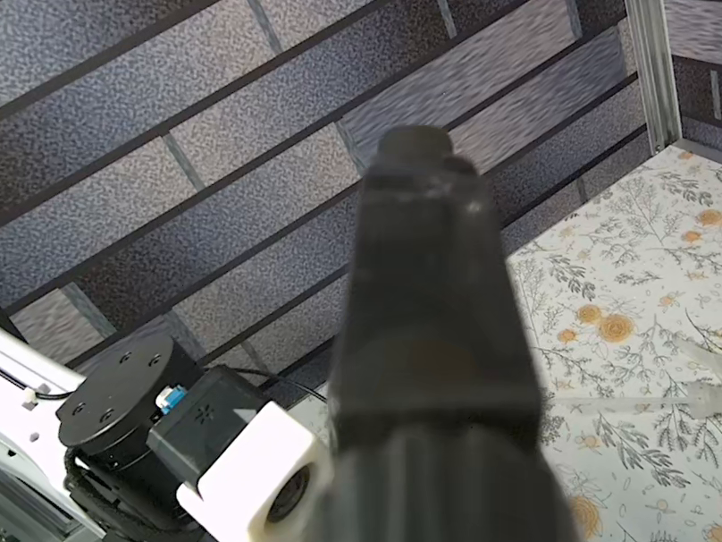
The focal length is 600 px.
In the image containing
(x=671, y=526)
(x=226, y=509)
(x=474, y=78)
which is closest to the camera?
(x=226, y=509)

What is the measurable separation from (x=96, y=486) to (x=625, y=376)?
0.520 m

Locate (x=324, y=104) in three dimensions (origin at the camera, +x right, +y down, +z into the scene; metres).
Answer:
(-0.039, -0.187, 0.722)

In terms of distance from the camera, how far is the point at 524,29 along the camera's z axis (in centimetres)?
76.5

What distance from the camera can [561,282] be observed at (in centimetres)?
75.2

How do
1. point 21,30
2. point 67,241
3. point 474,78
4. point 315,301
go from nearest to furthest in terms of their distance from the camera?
1. point 21,30
2. point 67,241
3. point 474,78
4. point 315,301

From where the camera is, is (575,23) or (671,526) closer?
(671,526)

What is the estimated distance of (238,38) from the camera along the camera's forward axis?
663 millimetres

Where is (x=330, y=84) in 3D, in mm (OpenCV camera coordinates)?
(-32, -207, 714)

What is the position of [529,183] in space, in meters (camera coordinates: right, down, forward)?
(0.256, -0.122, 0.872)

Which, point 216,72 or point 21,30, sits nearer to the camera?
point 21,30

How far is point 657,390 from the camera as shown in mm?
585

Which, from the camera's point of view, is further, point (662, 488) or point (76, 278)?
point (76, 278)

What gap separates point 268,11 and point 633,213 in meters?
0.527

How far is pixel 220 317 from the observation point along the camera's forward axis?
0.795 metres

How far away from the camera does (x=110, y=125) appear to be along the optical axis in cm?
66.1

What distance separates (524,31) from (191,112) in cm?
43.2

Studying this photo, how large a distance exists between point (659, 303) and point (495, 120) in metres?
0.314

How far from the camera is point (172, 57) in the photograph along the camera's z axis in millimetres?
652

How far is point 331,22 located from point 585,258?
0.422 metres

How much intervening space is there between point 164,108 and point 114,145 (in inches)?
2.53

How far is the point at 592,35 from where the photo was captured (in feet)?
2.645

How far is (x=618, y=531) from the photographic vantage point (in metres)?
0.509
